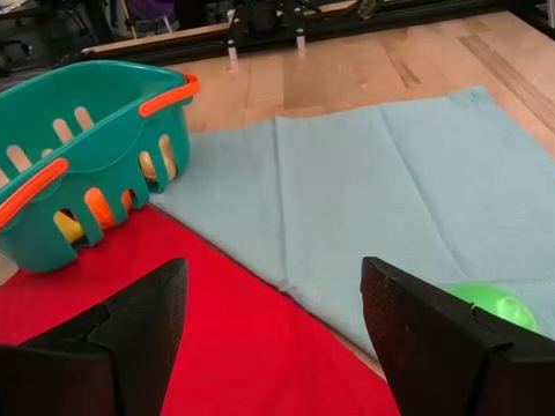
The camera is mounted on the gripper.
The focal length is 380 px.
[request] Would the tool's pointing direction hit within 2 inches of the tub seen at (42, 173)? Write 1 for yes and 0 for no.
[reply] 0
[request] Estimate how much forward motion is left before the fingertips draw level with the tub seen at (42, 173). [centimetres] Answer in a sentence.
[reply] Along the gripper's pointing direction, the tub seen at (42, 173) lies ahead of the fingertips by 13.9 centimetres.
